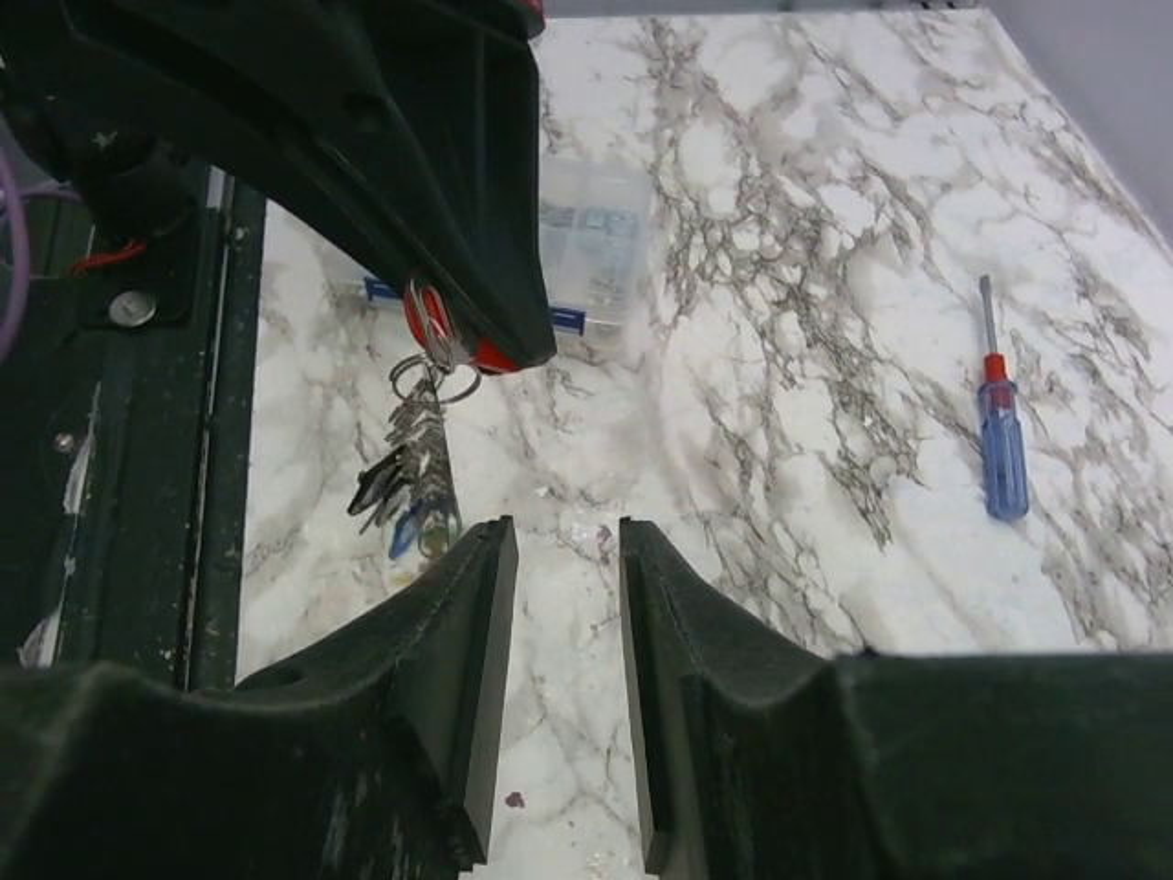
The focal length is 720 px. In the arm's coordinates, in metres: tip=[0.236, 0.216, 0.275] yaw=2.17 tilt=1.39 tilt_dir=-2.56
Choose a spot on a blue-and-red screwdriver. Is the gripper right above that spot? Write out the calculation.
Blue-and-red screwdriver: at (1003, 457)
Where the gripper would land: (537, 730)
Offset right in the picture ≈ 0.294 m
Offset up in the picture ≈ 0.160 m
Picture right, in the arm's axes = (cos(yaw), sin(yaw)) = (cos(2.17), sin(2.17)) = (-0.564, 0.826)
Picture up, in the arm's axes = (-sin(yaw), cos(yaw)) = (-0.826, -0.564)
Move = offset right × picture right + offset up × picture up = 0.294 × (-0.564, 0.826) + 0.160 × (-0.826, -0.564) = (-0.298, 0.153) m
New position = tip + move = (0.236, 0.216) + (-0.298, 0.153) = (-0.062, 0.369) m
Distance to move = √((-0.298)² + 0.153²) = 0.335 m
Lined up (within 0.02 m)? 0.335 ≥ 0.02, so no
